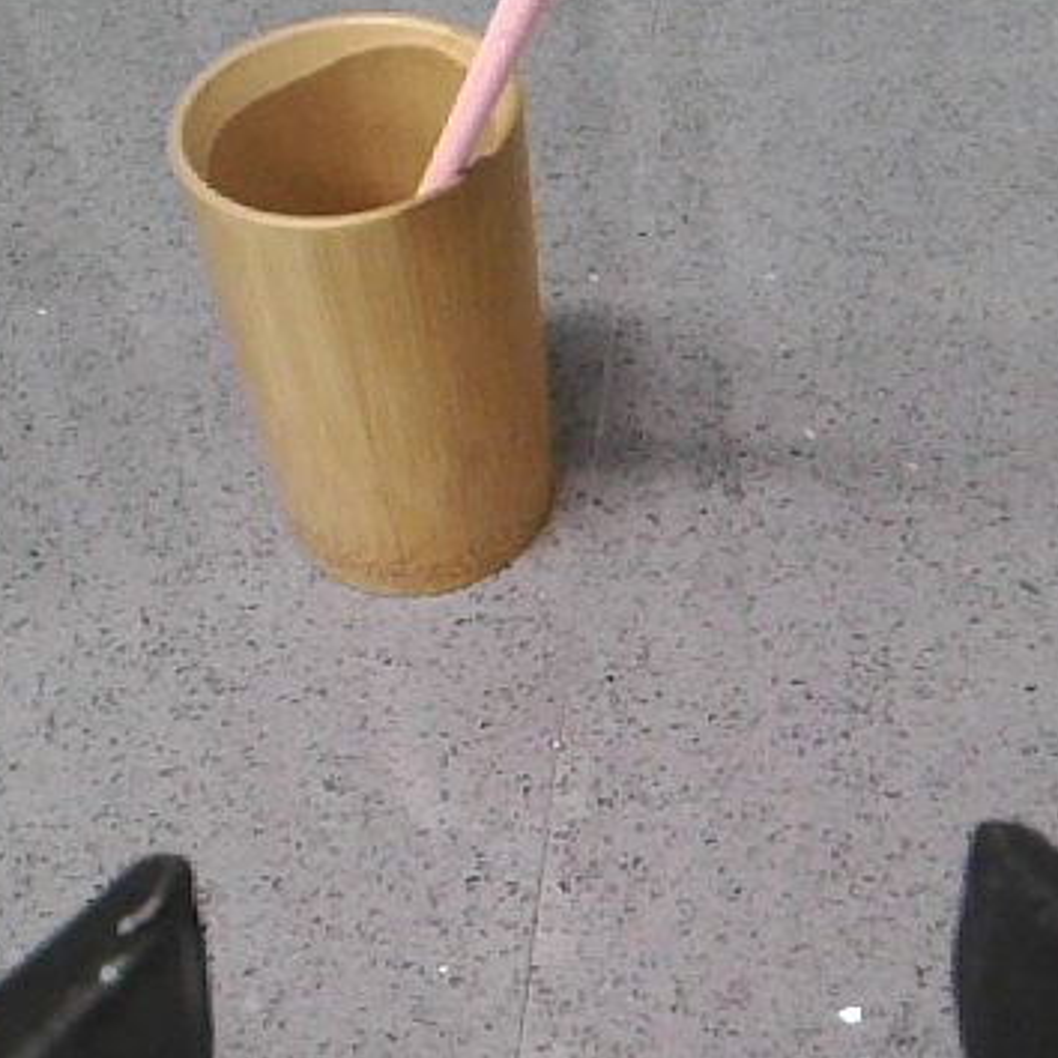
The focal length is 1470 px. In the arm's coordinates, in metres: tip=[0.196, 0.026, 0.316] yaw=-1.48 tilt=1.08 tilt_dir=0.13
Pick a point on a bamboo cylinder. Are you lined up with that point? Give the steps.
Bamboo cylinder: pixel (378, 306)
Where the gripper would land if lowered vertically: below the picture
Offset right in the picture ≈ -0.054 m
Offset up in the picture ≈ 0.199 m
Picture right, in the arm's axes = (cos(yaw), sin(yaw)) = (cos(-1.48), sin(-1.48)) = (0.091, -0.996)
Picture up, in the arm's axes = (-sin(yaw), cos(yaw)) = (0.996, 0.091)
Move = offset right × picture right + offset up × picture up = -0.054 × (0.091, -0.996) + 0.199 × (0.996, 0.091) = (0.193, 0.072) m
New position = tip + move = (0.196, 0.026) + (0.193, 0.072) = (0.389, 0.098) m
Distance to move = √(0.193² + 0.072²) = 0.206 m
Lined up (within 0.02 m)? 0.206 ≥ 0.02, so no
